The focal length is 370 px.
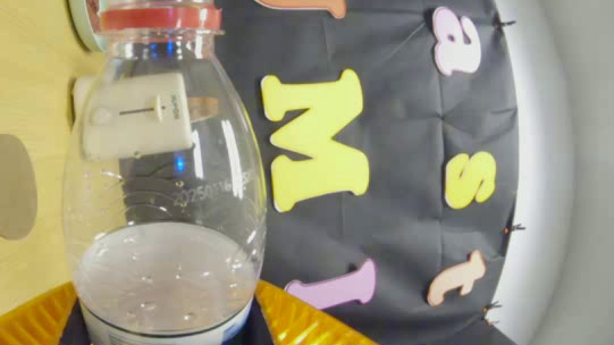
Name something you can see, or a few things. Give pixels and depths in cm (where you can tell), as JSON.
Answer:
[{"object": "booth wall", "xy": [393, 171], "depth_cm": 106.9}, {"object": "clear plastic bottle", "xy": [166, 193]}, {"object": "round brown coaster", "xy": [8, 187], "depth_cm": 22.7}]

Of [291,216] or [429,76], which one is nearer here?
[291,216]

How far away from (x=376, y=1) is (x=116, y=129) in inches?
43.62

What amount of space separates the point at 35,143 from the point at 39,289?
0.165m

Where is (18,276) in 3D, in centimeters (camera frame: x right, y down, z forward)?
(-21.5, 10.4, 21.9)

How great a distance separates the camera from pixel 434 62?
1.114m

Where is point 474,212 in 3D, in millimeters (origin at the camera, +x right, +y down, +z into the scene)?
(644, 176, 1280)

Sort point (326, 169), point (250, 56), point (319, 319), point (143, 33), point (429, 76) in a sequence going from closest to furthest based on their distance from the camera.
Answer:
point (143, 33) → point (319, 319) → point (250, 56) → point (326, 169) → point (429, 76)

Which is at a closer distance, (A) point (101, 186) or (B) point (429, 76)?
(A) point (101, 186)

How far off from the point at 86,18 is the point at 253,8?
1.603 ft

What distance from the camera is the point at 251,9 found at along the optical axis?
0.820m

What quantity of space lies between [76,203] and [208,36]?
6.2 cm

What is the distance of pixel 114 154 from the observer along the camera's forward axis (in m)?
0.078

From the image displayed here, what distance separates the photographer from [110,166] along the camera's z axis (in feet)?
0.258

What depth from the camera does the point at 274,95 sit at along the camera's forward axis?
0.868 m

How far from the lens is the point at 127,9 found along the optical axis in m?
0.072

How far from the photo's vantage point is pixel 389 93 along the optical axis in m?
1.035

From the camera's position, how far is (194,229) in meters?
0.087
